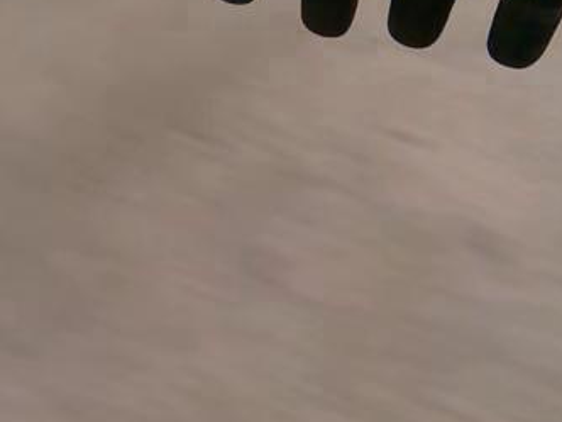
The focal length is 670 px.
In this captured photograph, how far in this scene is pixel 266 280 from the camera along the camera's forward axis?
600 mm

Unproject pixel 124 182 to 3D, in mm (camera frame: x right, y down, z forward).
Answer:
(-149, -27, 626)

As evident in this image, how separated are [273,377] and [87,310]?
0.585 feet

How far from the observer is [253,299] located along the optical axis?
0.594 metres

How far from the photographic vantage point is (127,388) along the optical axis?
568 mm

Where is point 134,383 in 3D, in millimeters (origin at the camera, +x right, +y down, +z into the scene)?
(-129, 152, 570)

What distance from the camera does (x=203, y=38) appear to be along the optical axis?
672 mm

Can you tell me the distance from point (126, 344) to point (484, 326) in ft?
1.030

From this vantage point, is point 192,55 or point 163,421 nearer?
point 163,421

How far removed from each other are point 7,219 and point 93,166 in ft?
0.316

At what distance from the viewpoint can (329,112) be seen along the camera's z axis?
0.650 metres

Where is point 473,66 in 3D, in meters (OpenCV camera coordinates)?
(0.179, -0.134, 0.665)

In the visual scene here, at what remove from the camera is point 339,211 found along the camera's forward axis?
62.0 centimetres

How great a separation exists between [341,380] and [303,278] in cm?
9.5

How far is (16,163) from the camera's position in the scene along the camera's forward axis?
63.1 cm

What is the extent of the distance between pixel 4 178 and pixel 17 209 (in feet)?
0.115

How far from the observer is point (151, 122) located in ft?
2.114

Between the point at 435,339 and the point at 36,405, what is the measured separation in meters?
0.356

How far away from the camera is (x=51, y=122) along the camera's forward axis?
0.644 metres
